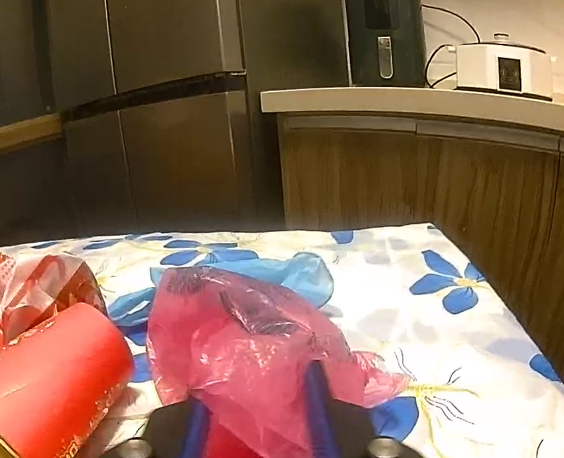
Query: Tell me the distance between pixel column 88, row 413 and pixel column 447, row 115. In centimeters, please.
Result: 74.4 centimeters
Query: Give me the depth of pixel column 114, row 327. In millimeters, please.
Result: 176 millimeters
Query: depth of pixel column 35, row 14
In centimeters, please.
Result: 104.1 centimeters
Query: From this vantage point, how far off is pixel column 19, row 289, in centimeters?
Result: 19.3 centimeters
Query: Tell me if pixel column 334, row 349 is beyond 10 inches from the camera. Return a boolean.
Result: False
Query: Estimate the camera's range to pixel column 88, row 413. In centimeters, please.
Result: 14.7 centimeters
